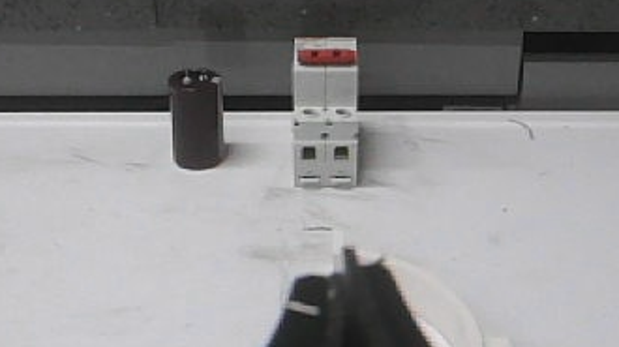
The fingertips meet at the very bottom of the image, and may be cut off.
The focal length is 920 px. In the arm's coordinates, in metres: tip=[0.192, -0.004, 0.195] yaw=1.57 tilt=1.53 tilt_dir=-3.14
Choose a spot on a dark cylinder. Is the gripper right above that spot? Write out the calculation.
Dark cylinder: at (194, 119)
Going straight down, the gripper lands: below the picture
Offset right in the picture: about -0.088 m
Offset up in the picture: about 0.373 m
Picture right, in the arm's axes = (cos(yaw), sin(yaw)) = (cos(1.57), sin(1.57)) = (0.001, 1.000)
Picture up, in the arm's axes = (-sin(yaw), cos(yaw)) = (-1.000, 0.001)
Move = offset right * picture right + offset up * picture up = -0.088 * (0.001, 1.000) + 0.373 * (-1.000, 0.001) = (-0.373, -0.088) m
New position = tip + move = (0.192, -0.004) + (-0.373, -0.088) = (-0.181, -0.092) m
Length of the move = sqrt((-0.373)^2 + (-0.088)^2) = 0.383 m
Lined up (within 0.02 m)? 0.383 >= 0.02, so no
